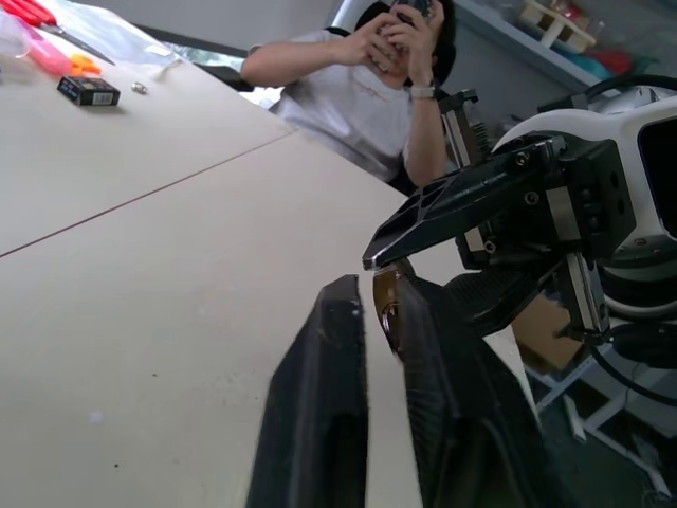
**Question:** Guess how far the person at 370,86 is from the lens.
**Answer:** 1073 mm

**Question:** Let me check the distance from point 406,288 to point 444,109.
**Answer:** 105 mm

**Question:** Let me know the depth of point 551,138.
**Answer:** 142 mm

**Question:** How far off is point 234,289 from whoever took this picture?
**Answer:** 287 mm

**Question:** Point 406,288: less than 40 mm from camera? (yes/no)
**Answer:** no

